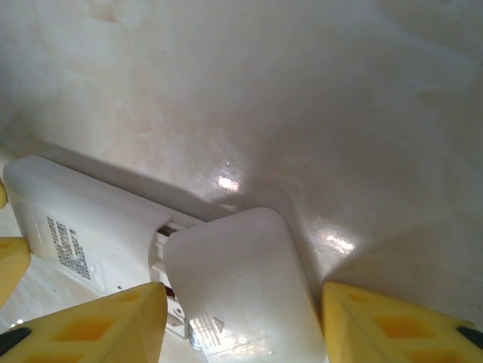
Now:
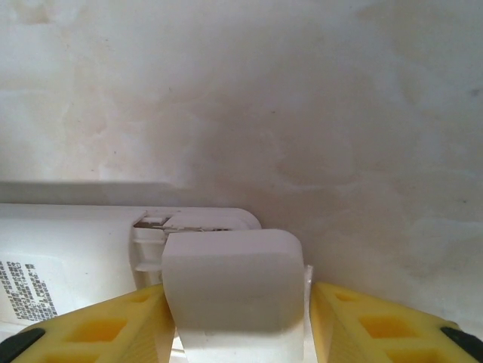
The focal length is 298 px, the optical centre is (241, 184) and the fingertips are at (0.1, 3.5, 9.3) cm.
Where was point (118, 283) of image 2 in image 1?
[136, 269]
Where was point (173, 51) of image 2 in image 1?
[223, 80]
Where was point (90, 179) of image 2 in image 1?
[132, 169]
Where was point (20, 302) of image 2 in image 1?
[63, 253]
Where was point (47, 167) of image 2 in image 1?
[98, 147]
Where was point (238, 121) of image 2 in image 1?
[271, 162]
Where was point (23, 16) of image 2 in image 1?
[94, 11]
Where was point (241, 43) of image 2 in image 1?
[291, 91]
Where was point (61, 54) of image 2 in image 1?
[122, 55]
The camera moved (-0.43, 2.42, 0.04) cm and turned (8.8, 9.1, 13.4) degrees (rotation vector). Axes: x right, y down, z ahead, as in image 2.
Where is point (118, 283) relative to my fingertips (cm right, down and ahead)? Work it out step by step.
In image 1: (136, 269)
Lens distortion: small
Without the rotation = (136, 269) rotated by (-8.8, -9.1, -13.4) degrees = (102, 361)
Parallax in y = 361 - 283 = 78 px
Pixels from centre = 361 - 184 = 177 px
Depth = (focal length × move down - pixels from centre × move ahead) / parallax = (298 × 2.42 - 177 × 0.04) / 78 = (721.16 - 7.08) / 78 = 714.08 / 78 = 9.2 cm
Right of the camera = (x - centre x) × depth / focal length = (118 - 241) × 9.2 / 298 = -3.8 cm
Down from the camera = (y - centre y) × depth / focal length = (283 - 184) × 9.2 / 298 = 3.1 cm
Offset = (right, down, depth) - fingertips = (-3.8, 3.1, 9.2) - (0.1, 3.5, 9.3) = (-3.9, -0.4, -0.1) cm
Would the fingertips close on that exact spot? maybe
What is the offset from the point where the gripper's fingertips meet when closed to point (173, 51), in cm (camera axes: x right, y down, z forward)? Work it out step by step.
In image 1: (223, 80)
Lens distortion: small
Without the rotation = (223, 80) rotated by (-8.8, -9.1, -13.4) degrees = (158, 139)
Parallax in y = 139 - 51 = 88 px
Pixels from centre = 139 - 184 = -45 px
Depth = (focal length × move down - pixels from centre × move ahead) / parallax = (298 × 2.42 - (-45) × 0.04) / 88 = (721.16 - (-1.8)) / 88 = 722.96 / 88 = 8.2 cm
Right of the camera = (x - centre x) × depth / focal length = (173 - 241) × 8.2 / 298 = -1.9 cm
Down from the camera = (y - centre y) × depth / focal length = (51 - 184) × 8.2 / 298 = -3.7 cm
Offset = (right, down, depth) - fingertips = (-1.9, -3.7, 8.2) - (0.1, 3.5, 9.3) = (-2.0, -7.2, -1.1) cm
Would the fingertips close on that exact spot? no
